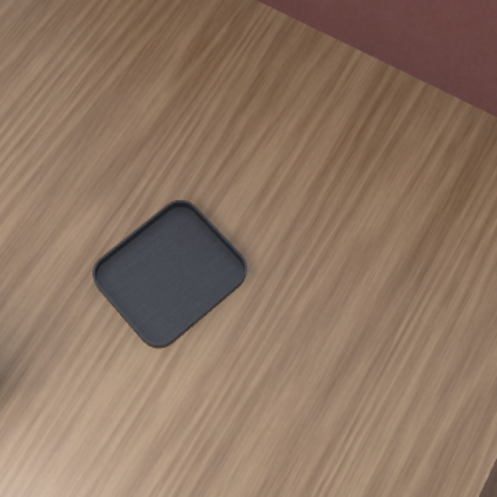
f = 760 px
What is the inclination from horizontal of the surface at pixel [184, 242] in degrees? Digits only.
0

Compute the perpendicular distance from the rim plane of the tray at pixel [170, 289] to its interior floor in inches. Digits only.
0.4

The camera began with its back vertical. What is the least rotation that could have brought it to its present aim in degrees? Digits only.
70

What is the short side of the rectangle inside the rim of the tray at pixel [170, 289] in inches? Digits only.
3.8

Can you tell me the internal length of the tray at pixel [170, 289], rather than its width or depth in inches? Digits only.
4.4

